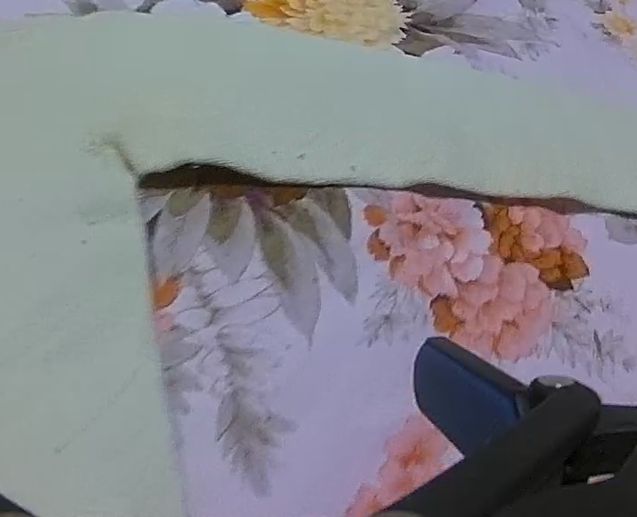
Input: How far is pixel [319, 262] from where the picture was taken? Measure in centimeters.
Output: 30.5 centimeters or so.
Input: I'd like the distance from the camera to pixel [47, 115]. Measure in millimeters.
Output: It's 353 millimeters away.
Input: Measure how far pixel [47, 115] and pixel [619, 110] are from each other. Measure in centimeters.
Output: Roughly 35.2 centimeters.
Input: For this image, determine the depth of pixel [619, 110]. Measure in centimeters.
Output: Depth: 38.1 centimeters.
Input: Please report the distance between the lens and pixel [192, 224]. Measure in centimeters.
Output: 31.5 centimeters or so.
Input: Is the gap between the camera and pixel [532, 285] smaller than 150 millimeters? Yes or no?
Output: no
